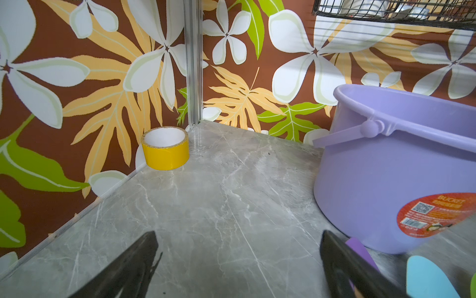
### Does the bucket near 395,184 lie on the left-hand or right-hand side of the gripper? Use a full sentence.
Horizontally, the bucket near 395,184 is offset from the gripper to the right.

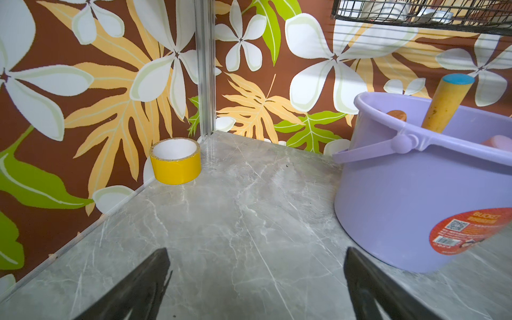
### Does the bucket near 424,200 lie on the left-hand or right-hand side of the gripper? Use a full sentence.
Horizontally, the bucket near 424,200 is offset from the gripper to the right.

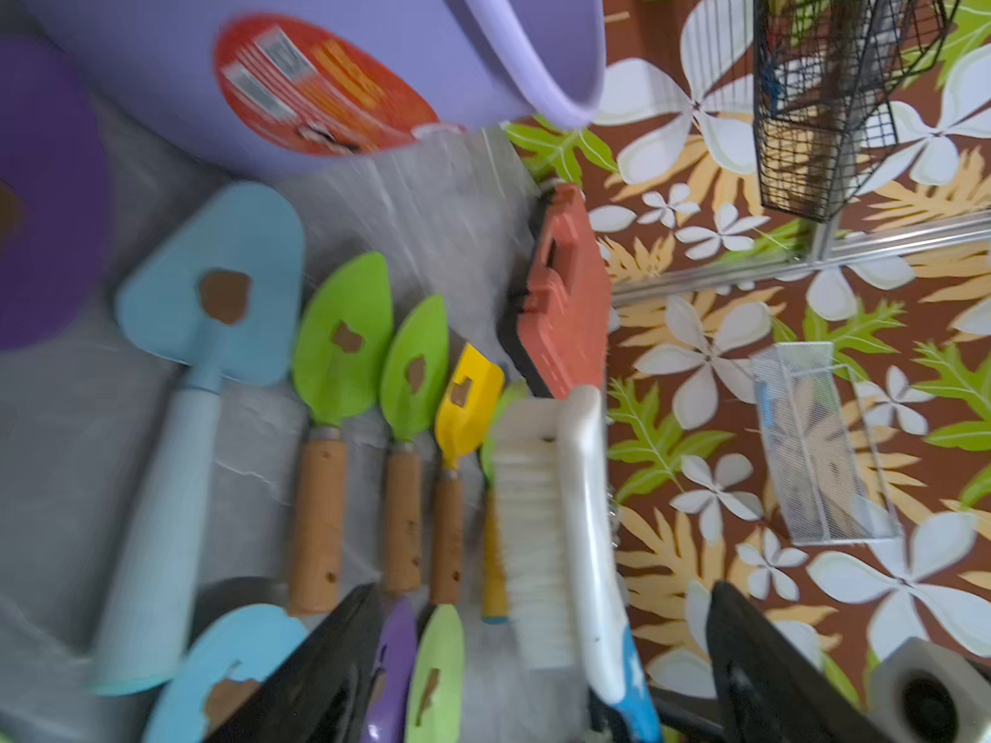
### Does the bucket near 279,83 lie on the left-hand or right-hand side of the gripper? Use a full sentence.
Horizontally, the bucket near 279,83 is offset from the gripper to the left.

